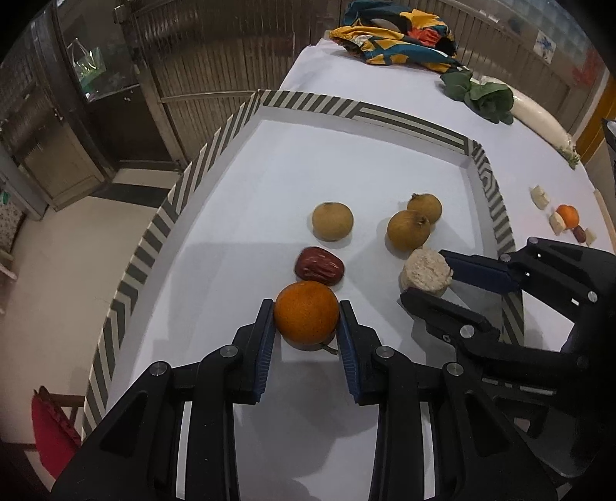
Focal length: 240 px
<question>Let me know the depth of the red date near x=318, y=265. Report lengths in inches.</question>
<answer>Depth: 4.9 inches.</answer>
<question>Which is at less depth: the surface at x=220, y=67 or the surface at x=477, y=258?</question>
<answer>Closer: the surface at x=477, y=258</answer>
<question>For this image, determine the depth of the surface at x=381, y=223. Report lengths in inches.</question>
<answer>I'd say 6.2 inches.</answer>
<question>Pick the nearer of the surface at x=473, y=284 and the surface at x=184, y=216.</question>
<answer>The surface at x=473, y=284 is closer.</answer>
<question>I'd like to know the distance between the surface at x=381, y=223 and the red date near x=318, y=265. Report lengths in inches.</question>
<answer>I get 2.5 inches.</answer>
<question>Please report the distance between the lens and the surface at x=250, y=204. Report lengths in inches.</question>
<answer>Looks like 6.4 inches.</answer>
